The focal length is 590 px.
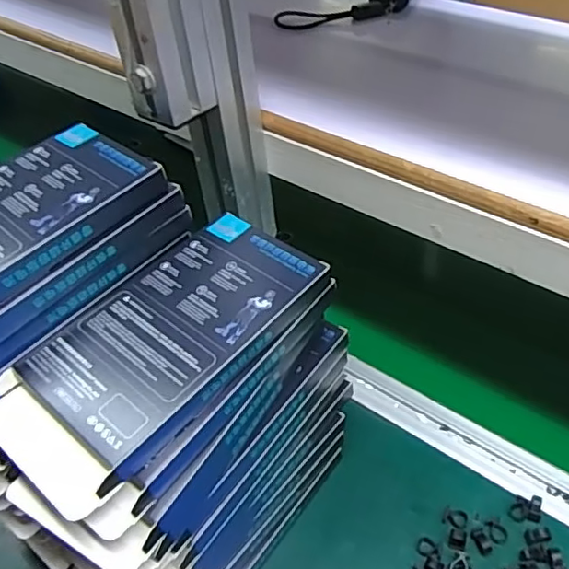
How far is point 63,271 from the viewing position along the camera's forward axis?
34.6 centimetres

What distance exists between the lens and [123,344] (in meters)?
0.346

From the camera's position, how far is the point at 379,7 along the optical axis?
581 millimetres

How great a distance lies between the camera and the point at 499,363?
2.680 ft

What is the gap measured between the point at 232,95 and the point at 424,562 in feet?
1.178

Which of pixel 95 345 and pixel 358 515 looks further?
pixel 358 515

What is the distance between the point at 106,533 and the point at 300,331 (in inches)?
6.07

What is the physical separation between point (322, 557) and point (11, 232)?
312 mm

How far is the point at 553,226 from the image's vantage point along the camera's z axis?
34.1cm

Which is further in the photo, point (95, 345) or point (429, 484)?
point (429, 484)

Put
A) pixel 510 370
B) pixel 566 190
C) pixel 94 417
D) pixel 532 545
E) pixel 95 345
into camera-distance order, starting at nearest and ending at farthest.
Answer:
1. pixel 94 417
2. pixel 95 345
3. pixel 532 545
4. pixel 566 190
5. pixel 510 370

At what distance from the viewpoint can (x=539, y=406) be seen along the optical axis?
2.586 feet

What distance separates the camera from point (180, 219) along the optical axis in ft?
1.295

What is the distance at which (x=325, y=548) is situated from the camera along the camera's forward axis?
0.449m

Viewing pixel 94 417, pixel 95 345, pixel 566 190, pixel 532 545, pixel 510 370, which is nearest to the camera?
pixel 94 417

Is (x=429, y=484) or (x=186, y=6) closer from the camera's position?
(x=186, y=6)

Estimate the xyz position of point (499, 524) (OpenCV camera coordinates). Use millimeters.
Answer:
(162, 180, 433)

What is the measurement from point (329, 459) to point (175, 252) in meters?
0.202

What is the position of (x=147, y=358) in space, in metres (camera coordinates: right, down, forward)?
(-0.075, 0.041, 0.337)

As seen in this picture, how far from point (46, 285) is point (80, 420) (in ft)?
0.257

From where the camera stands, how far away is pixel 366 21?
58.3 cm

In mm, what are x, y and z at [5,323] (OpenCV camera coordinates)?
(-150, 21, 336)

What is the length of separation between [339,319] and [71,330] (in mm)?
313
